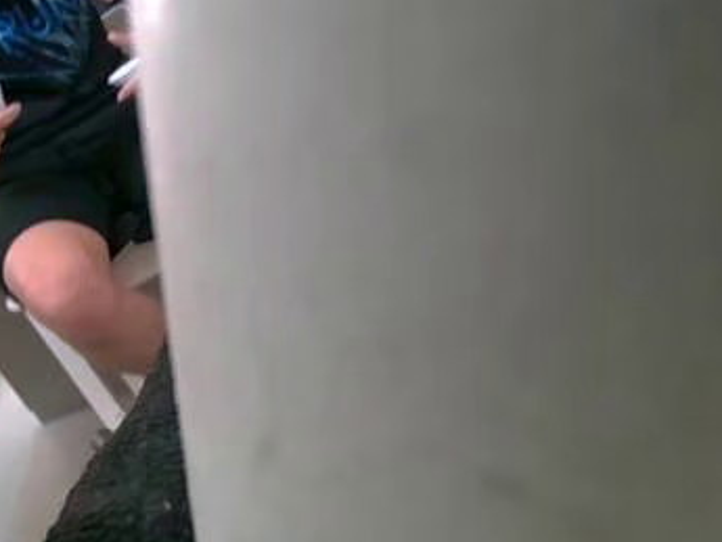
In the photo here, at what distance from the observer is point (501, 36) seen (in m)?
0.04

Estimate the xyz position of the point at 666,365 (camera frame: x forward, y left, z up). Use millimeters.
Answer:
(52, -19, -6)

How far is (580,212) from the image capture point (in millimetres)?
48

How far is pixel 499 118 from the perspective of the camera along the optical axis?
4.6 centimetres

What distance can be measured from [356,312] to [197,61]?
0.062ft

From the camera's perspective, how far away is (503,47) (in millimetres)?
45

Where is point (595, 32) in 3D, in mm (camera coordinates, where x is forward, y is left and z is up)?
(44, -12, 13)

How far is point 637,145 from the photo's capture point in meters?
0.05

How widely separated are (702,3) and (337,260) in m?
0.03

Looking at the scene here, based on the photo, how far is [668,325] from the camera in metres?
0.05

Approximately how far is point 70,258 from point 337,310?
98.2cm

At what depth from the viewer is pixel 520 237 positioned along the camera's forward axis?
49 mm

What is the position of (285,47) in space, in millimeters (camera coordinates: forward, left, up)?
(49, 4, 13)

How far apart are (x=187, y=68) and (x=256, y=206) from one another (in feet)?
0.03

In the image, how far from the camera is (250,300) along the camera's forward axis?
57mm

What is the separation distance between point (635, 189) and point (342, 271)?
1.8 centimetres

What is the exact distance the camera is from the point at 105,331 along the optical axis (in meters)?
0.99
